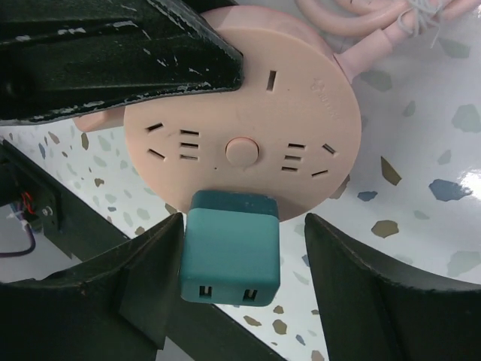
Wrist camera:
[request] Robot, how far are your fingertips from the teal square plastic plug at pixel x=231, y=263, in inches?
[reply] Roughly 1.4 inches.
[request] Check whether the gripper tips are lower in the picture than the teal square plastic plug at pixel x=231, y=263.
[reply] No.
